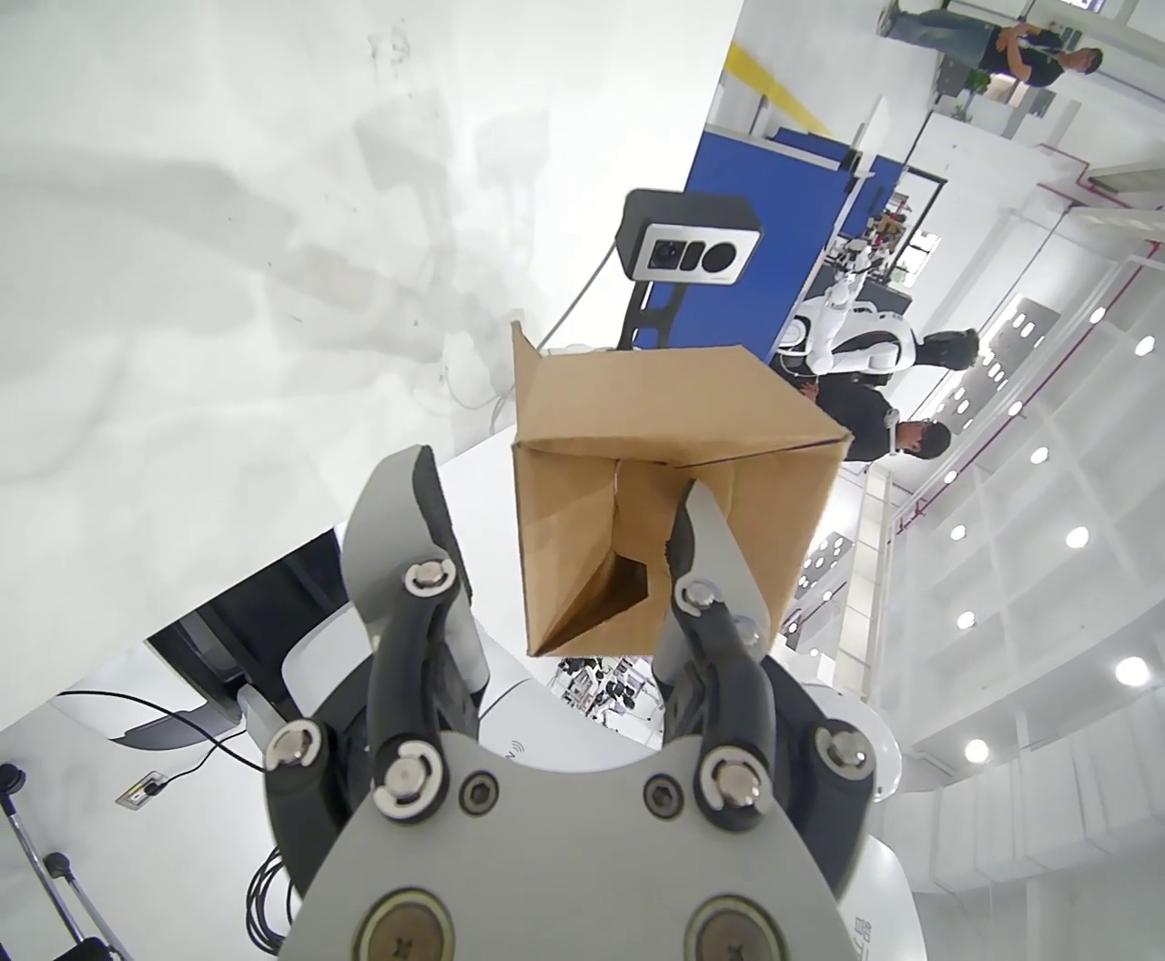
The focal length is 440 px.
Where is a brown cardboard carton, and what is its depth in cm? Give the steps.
Position in the image: (612, 429)
Edge pixels: (516, 490), (830, 488)
Span in the image = √((830 - 516)² + (490 - 488)²) = 314 px
Actual span ≈ 8.7 cm
Distance from the camera = focal length · actual span / span in the image = 440 · 8.7 / 314 = 12.2 cm
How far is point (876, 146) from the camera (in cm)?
179.2
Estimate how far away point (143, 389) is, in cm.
18.2
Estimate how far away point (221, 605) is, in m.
0.69
